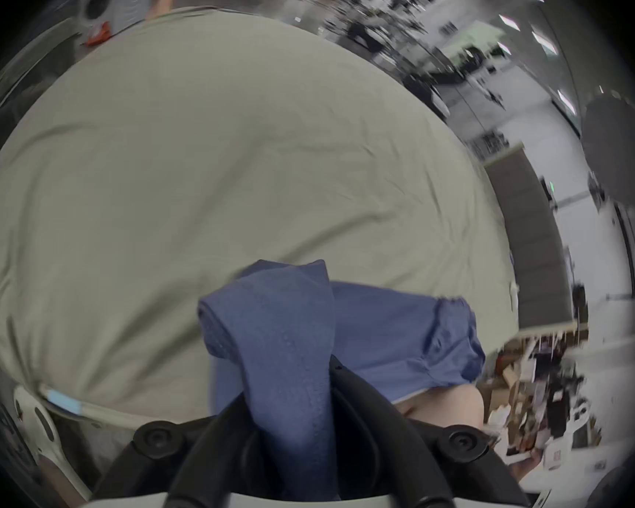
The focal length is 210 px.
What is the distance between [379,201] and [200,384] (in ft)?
1.256

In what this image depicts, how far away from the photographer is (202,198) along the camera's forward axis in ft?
0.669

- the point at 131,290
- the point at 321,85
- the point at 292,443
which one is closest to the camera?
the point at 292,443

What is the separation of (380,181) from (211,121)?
1.037ft

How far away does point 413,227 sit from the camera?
413 millimetres

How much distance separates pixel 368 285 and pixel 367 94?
62.6 centimetres

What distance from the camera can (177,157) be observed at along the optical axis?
0.198 m

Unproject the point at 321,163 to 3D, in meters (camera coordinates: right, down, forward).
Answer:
(0.006, -0.144, 0.316)

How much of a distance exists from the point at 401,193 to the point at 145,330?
488mm

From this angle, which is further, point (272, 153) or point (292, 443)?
point (272, 153)

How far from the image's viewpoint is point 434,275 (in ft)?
1.341

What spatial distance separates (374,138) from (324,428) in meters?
0.529

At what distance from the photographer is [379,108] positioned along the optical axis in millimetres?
543

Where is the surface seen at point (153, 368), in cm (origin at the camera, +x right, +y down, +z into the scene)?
(-15.1, 10.3, 13.4)

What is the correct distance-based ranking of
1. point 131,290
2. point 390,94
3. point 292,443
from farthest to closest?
point 390,94, point 131,290, point 292,443

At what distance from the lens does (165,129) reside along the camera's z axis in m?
0.194

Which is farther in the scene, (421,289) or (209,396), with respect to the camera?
(421,289)

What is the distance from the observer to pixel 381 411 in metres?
0.061

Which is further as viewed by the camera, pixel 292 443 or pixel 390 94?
pixel 390 94

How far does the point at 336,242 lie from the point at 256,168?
14.6 centimetres

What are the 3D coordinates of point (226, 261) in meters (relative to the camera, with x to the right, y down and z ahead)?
(-0.092, 0.007, 0.201)

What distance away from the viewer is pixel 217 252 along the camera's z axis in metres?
0.199

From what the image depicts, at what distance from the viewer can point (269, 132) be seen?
28.1 centimetres
